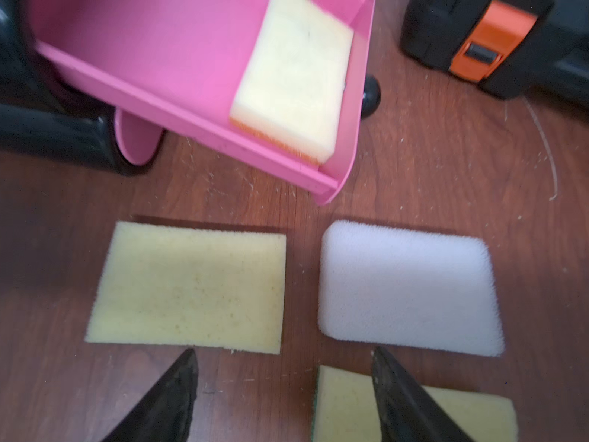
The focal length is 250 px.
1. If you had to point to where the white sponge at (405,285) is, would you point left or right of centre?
Right
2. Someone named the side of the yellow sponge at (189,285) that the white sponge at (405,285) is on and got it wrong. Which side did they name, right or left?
Left
